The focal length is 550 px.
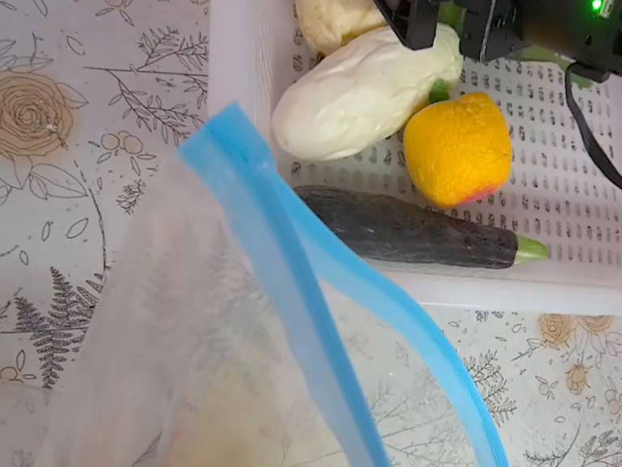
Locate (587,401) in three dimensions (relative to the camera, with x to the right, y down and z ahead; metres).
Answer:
(0.198, 0.113, 0.354)

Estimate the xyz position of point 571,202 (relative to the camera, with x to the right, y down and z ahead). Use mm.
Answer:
(196, -22, 385)

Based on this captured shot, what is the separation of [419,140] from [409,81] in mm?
31

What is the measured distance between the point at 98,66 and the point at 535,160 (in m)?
0.28

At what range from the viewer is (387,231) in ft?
0.99

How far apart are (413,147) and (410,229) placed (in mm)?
45

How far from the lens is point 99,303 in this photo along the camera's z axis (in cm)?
28.8

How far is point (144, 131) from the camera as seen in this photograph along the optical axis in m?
0.32

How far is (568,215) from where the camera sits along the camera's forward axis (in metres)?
0.38

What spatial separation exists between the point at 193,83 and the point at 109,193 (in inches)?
2.93

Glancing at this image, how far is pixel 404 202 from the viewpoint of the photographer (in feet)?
1.03

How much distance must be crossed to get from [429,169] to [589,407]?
20.3 centimetres

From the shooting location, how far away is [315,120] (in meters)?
0.30

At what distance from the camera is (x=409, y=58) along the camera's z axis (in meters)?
0.31

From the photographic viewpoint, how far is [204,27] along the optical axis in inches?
13.59

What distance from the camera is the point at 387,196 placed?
0.32 metres

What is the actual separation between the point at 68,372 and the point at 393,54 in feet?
0.74

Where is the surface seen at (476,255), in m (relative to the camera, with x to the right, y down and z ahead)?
(0.102, 0.014, 0.320)
